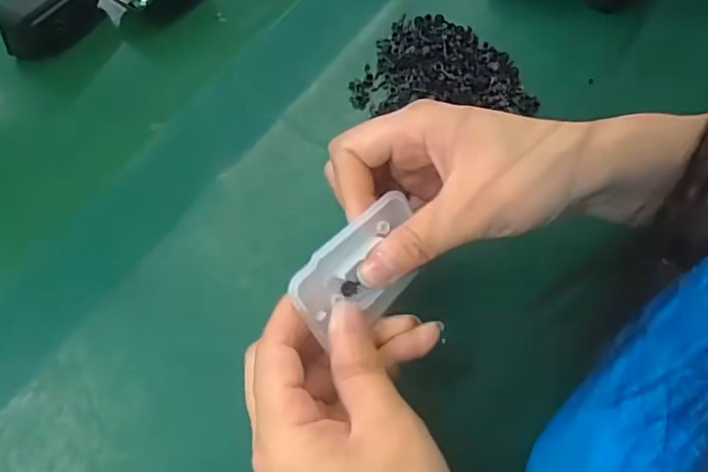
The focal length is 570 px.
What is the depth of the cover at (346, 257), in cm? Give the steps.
Endpoints: (294, 307), (412, 209)
Actual size ≈ 6.6 cm
Apparent size = √((412 - 294)² + (307 - 209)²) = 153 px
Distance = focal length · actual size / apparent size = 570 · 6.6 / 153 = 24.6 cm
